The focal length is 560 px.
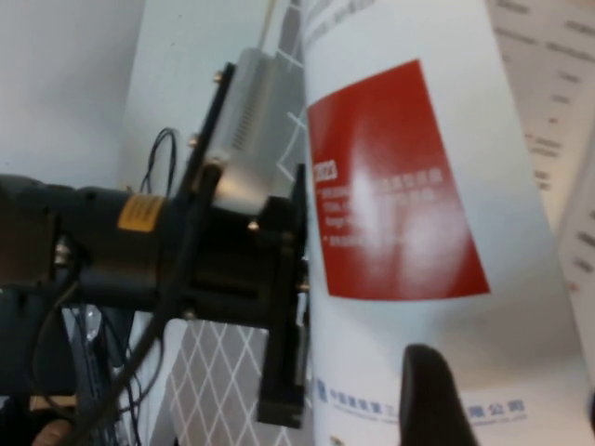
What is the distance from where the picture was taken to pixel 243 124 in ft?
0.79

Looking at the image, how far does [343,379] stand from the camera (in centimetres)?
15.2

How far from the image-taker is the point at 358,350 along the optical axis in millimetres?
148

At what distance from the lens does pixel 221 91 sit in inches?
9.48

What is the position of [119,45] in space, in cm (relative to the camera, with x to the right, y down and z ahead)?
(-35.5, -38.4, 114.8)

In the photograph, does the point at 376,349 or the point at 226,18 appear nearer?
the point at 376,349

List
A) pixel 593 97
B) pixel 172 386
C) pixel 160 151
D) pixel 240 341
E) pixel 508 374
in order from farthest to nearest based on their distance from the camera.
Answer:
pixel 160 151 > pixel 172 386 > pixel 240 341 > pixel 593 97 > pixel 508 374

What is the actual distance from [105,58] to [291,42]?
0.82 m

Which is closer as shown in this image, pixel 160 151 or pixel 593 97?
pixel 593 97

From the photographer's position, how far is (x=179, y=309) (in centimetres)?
23.9

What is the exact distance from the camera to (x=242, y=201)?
24.1cm

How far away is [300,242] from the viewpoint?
24.7 centimetres

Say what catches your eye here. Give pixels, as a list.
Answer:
- page (400, 186)

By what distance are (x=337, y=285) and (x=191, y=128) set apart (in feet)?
1.90

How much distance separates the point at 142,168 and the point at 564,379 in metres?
0.85

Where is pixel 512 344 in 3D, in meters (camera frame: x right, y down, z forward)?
(0.050, 0.025, 0.130)

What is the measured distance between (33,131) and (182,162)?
666 millimetres

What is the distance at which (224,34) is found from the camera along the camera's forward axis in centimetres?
61.7
